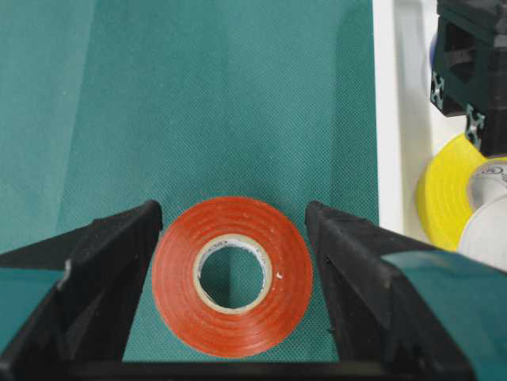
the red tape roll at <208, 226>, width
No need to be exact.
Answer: Around 7 cm
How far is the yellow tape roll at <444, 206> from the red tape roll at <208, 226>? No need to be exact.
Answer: Around 11 cm
